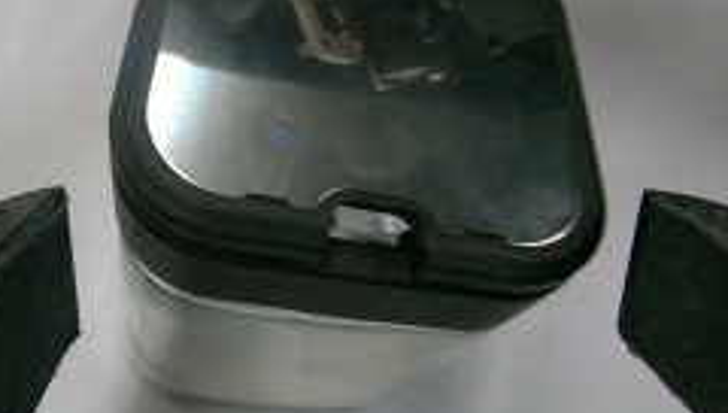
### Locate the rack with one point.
I can't spot any rack.

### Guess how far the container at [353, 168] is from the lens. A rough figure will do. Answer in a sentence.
The container at [353, 168] sits about 10 cm away.

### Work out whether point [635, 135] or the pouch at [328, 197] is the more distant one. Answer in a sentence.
No pouch in view, so I can't say.

